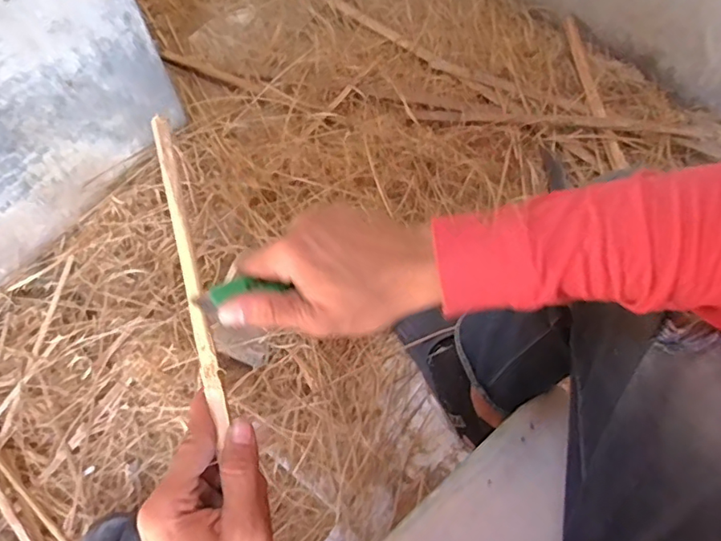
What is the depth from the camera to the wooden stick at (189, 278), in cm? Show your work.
Opposite edges: (156, 114), (225, 440)
Physical size across the view ~ 21.9 cm
Size in pixels = sqrt((225 - 156)**2 + (440 - 114)**2) = 333 px
Focal length ~ 530 px
Distance from the camera = focal length * physical size / size in pixels = 530 * 21.9 / 333 = 34.9 cm
